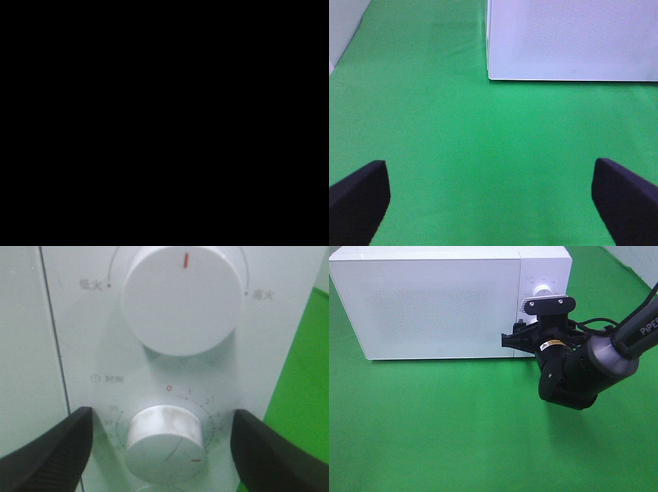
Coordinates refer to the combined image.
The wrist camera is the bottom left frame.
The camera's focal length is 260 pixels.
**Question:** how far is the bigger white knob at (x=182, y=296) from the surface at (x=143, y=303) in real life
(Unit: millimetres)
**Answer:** roughly 12 millimetres

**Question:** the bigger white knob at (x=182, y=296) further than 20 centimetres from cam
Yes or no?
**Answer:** no

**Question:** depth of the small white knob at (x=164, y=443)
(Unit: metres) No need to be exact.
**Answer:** roughly 0.11 metres

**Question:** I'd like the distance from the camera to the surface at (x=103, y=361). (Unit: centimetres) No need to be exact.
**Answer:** roughly 11 centimetres

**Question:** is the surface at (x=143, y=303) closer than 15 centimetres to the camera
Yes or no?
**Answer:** yes

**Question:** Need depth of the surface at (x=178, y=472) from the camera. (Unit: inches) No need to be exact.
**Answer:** roughly 5 inches

